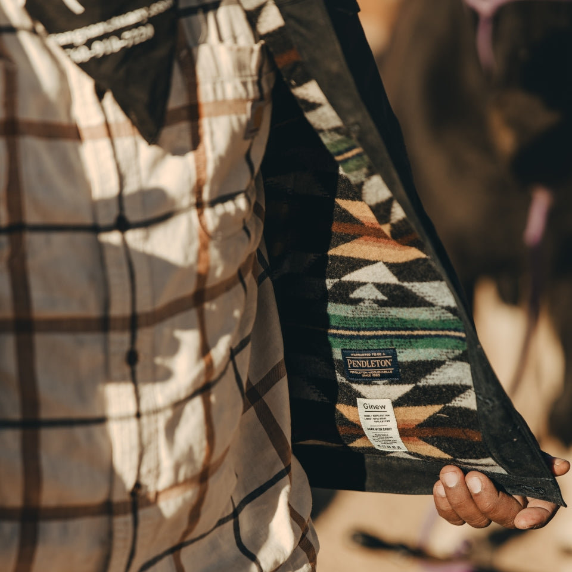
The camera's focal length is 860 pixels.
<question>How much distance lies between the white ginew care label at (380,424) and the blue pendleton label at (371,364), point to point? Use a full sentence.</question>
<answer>The white ginew care label at (380,424) and the blue pendleton label at (371,364) are 74 millimetres apart.</answer>
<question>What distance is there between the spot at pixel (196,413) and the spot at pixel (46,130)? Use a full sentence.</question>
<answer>The segment joining the spot at pixel (196,413) and the spot at pixel (46,130) has a length of 288 millimetres.</answer>
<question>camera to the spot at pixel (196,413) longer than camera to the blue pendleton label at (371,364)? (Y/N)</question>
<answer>N</answer>
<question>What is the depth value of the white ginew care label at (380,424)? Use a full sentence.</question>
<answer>In camera coordinates, the white ginew care label at (380,424) has a depth of 967 millimetres.</answer>
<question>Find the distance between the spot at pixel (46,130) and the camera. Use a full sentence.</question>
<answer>The camera sees the spot at pixel (46,130) at a depth of 733 millimetres.</answer>
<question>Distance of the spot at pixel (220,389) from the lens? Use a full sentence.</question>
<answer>The picture puts the spot at pixel (220,389) at a depth of 826 millimetres.</answer>
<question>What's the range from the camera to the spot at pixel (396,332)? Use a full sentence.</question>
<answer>The spot at pixel (396,332) sits 929 millimetres from the camera.</answer>
